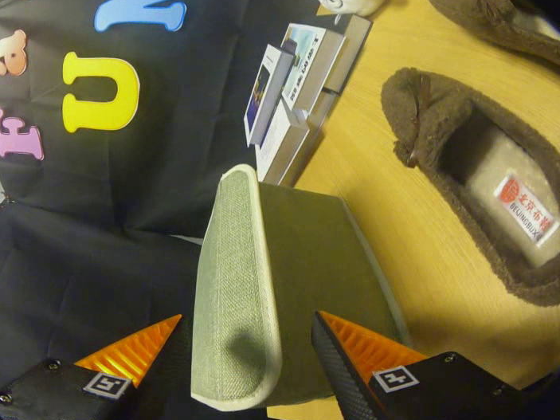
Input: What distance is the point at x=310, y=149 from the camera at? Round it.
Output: ~48 cm
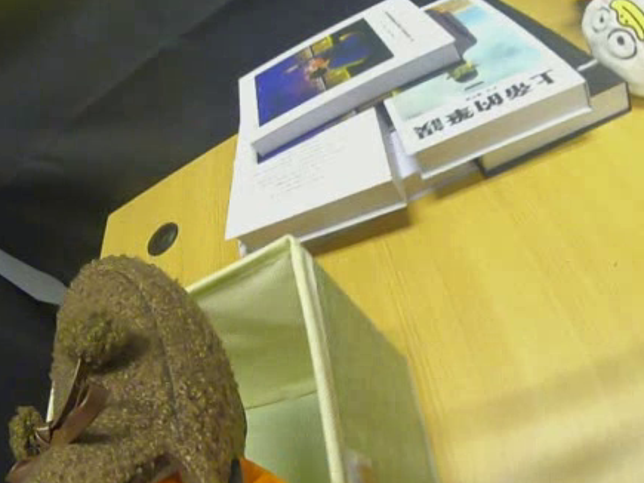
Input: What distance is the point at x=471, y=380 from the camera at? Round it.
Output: ~32 cm
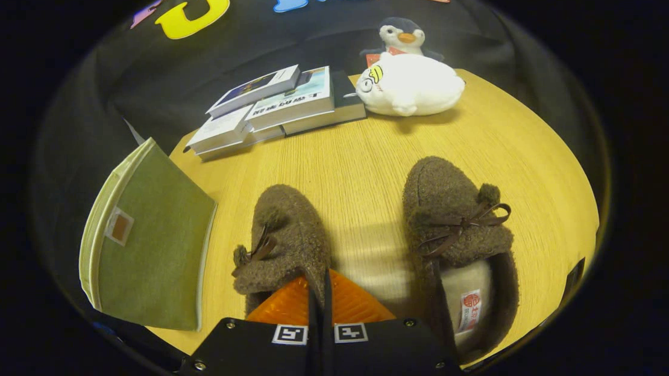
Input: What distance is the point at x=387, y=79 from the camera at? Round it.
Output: ~27 cm
